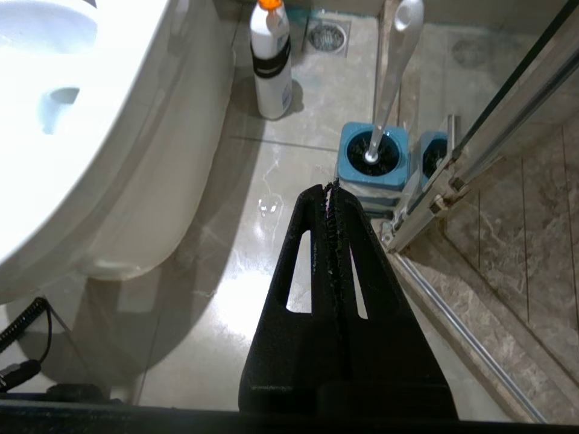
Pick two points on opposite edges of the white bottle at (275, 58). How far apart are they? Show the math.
Physical size: about 6.4 cm
Endpoints: (253, 60), (290, 57)
Apparent size = sqrt((290 - 253)^2 + (60 - 57)^2) = 37 px
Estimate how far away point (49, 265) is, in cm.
37.3
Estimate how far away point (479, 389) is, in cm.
61.5
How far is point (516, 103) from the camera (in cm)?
28.3
